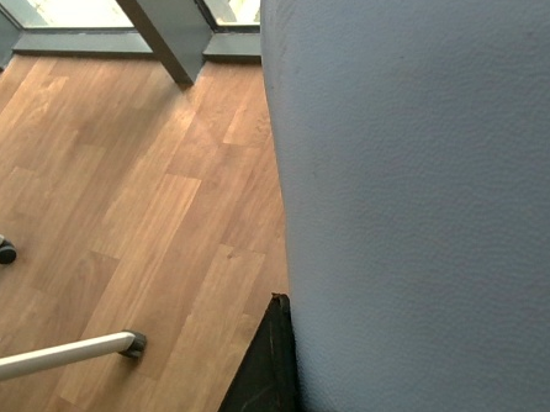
quick q: point (413, 380) farther from cam than point (211, 144)?
(a) No
(b) Yes
Answer: a
How far back from the lens is point (70, 181)?
(a) 117 centimetres
(b) 37 centimetres
(c) 66 centimetres
Answer: a
does the camera sit more than 50 centimetres from point (22, 341)
(a) Yes
(b) No
Answer: a
How much distance separates the camera from point (285, 397)?
(a) 7 centimetres
(b) 2 centimetres
(c) 4 centimetres
(d) 13 centimetres
Answer: a
Which of the two, point (194, 370) or point (24, 86), is further from the camera?
(a) point (194, 370)
(b) point (24, 86)
Answer: b
how far is it point (194, 370) to point (285, 397)
(a) 191 centimetres
(b) 124 centimetres
(c) 52 centimetres
(d) 80 centimetres
Answer: d
From point (22, 341), how far is point (413, 380)?
(a) 155 centimetres
(b) 108 centimetres
(c) 222 centimetres
Answer: b
Give the 3D distance separating point (24, 86) and point (211, 144).
(a) 79 centimetres
(b) 17 centimetres
(c) 37 centimetres
(d) 8 centimetres
Answer: a
